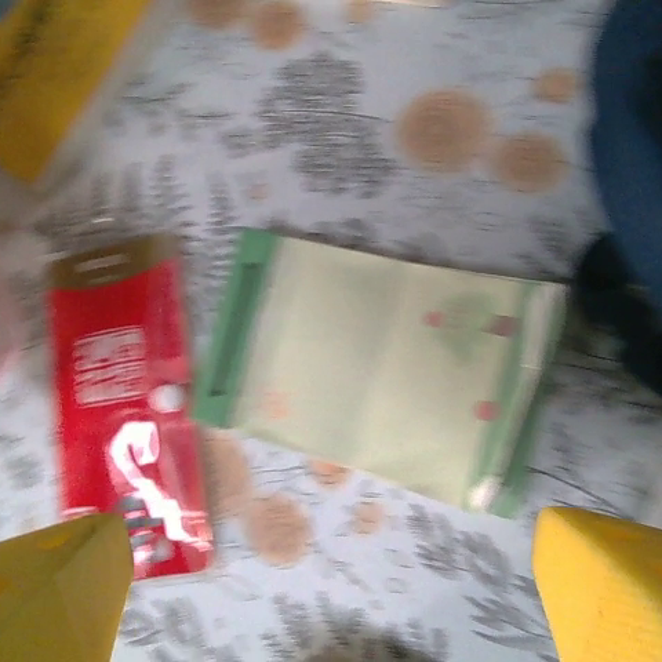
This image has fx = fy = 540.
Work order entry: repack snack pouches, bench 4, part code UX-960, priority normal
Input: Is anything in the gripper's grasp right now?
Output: No, nothing held
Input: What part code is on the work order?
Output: The part code is UX-960.
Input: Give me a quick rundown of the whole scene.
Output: The view looks down at a pale cloth printed with grey plants and tan circles, with two flat packets lying on it. Yellow gripper fingers show at the bottom corners, and there are partly visible yellow and dark blue items near the top edges. The image is fairly blurry.
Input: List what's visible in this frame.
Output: A red packet with a brown top, a pale packet with green ends, a yellow item, a dark blue item, a patterned cloth and yellow gripper fingers.
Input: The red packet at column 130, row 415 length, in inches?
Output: 6.4 inches
